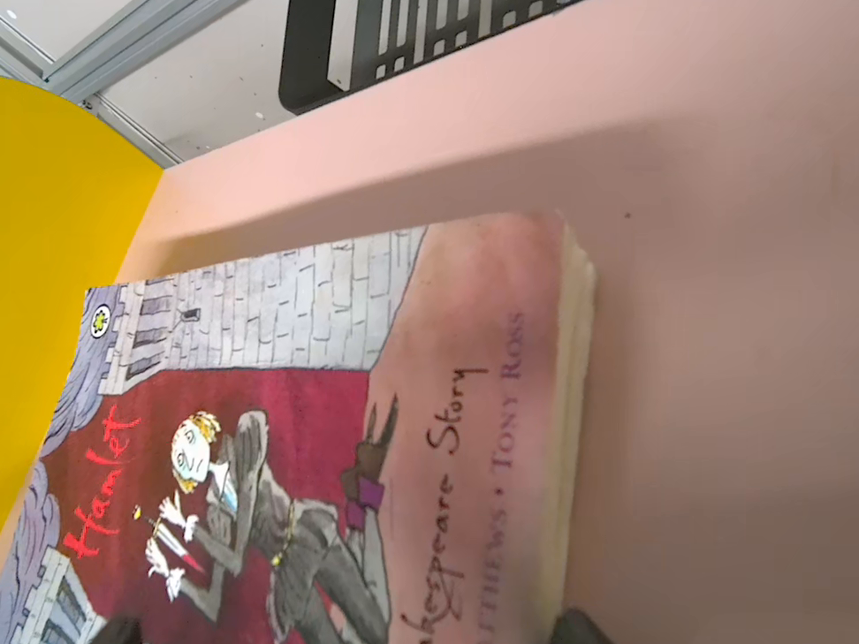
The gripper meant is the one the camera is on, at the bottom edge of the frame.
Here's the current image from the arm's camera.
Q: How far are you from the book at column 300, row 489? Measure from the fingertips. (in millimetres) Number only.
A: 50
